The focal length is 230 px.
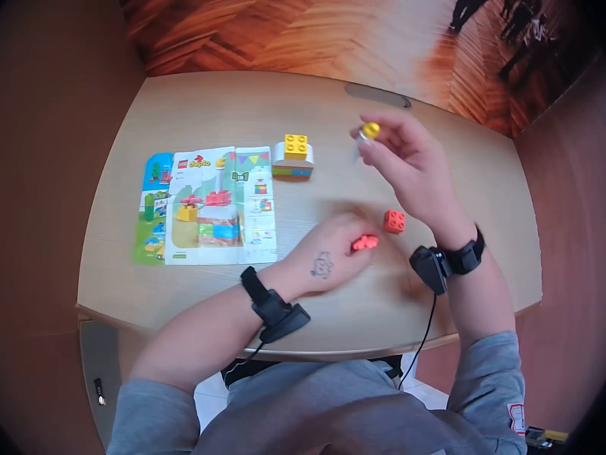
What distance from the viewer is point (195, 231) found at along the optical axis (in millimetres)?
334

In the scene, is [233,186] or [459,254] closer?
[459,254]

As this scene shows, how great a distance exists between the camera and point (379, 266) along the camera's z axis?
13.97 inches

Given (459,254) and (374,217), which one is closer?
(459,254)

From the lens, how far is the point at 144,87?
0.387 meters

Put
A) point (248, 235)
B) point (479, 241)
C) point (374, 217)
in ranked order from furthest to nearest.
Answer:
point (374, 217)
point (248, 235)
point (479, 241)

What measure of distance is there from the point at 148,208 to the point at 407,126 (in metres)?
0.393

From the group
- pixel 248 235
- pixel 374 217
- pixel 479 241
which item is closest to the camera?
pixel 479 241

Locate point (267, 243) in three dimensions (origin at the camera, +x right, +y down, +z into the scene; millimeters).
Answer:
(-53, 23, 345)

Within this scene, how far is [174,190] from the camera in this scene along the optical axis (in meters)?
0.342

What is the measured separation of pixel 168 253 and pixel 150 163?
0.574 ft

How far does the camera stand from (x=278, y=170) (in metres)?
0.360

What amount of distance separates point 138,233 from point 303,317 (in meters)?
0.292

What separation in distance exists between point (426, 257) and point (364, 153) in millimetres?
137

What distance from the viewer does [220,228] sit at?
1.113 ft

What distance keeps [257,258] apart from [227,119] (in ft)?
0.895

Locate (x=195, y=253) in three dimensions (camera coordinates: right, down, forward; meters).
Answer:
(-0.161, 0.040, 0.324)

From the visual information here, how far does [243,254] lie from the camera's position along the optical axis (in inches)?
13.20

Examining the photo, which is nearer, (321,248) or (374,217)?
(321,248)

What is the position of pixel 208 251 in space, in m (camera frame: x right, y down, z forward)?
(-0.142, 0.037, 0.329)

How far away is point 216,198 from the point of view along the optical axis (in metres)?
0.351

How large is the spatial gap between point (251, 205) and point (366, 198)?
0.636ft

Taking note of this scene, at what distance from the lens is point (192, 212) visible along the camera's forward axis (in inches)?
13.33
